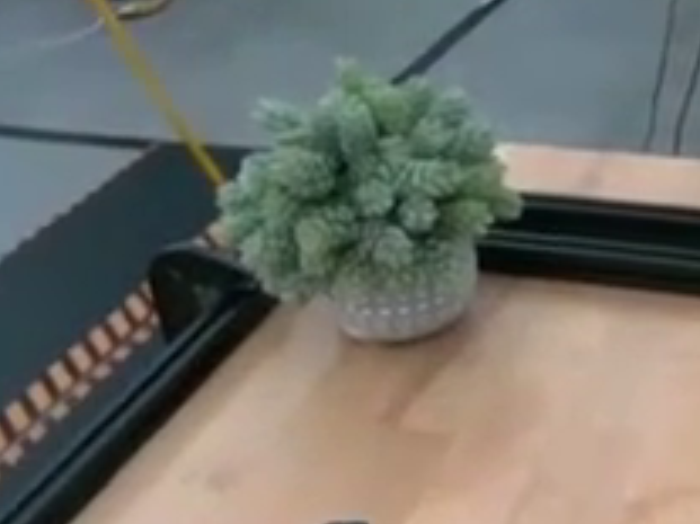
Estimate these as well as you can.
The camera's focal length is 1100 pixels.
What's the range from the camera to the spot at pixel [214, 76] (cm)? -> Around 358.9 centimetres
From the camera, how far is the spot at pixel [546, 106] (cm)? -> Around 304.4 centimetres
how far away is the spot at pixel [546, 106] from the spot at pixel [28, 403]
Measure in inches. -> Around 62.6 inches
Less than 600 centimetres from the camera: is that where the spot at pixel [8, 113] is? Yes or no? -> Yes
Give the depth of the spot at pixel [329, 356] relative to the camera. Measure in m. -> Around 0.639 metres
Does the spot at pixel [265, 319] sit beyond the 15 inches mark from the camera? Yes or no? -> Yes
